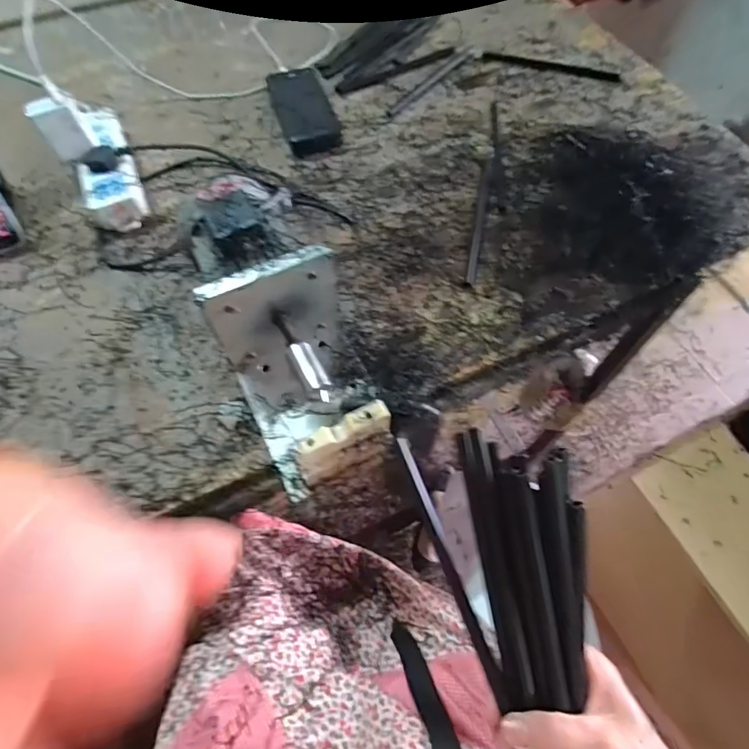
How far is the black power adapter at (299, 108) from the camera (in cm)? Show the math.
Edges: (287, 71), (321, 153)
True size ≈ 12.2 cm
Size in the image = √((321 - 287)² + (153 - 71)²) = 89 px
Focal length ≈ 480 px
Distance = focal length · true size / size in the image = 480 · 12.2 / 89 = 65.8 cm
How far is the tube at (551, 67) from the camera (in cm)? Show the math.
Edges: (480, 55), (621, 78)
True size ≈ 21.6 cm
Size in the image = √((621 - 480)² + (78 - 55)²) = 143 px
Distance = focal length · true size / size in the image = 480 · 21.6 / 143 = 72.5 cm
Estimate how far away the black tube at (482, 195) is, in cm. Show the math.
Edges: (496, 102), (468, 287)
True size ≈ 23.5 cm
Size in the image = √((496 - 468)² + (287 - 102)²) = 187 px
Distance = focal length · true size / size in the image = 480 · 23.5 / 187 = 60.3 cm
